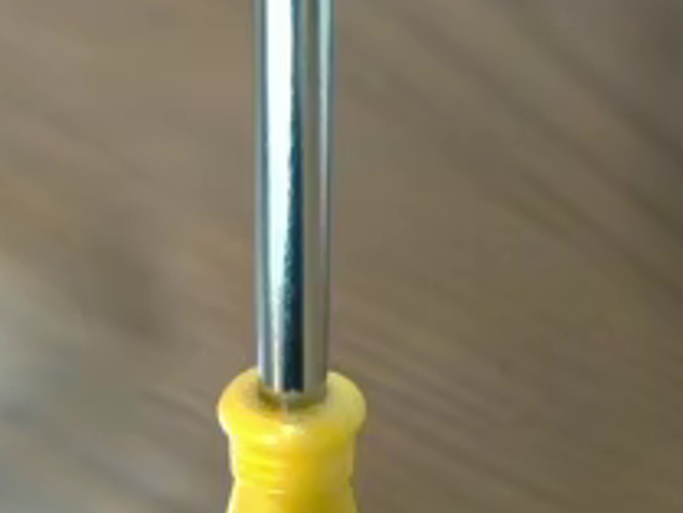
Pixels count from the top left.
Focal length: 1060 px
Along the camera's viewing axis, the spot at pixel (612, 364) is 14.0 inches out.
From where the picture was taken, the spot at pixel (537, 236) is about 13.9 inches away.
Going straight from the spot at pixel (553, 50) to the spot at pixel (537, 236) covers 2.4 inches.
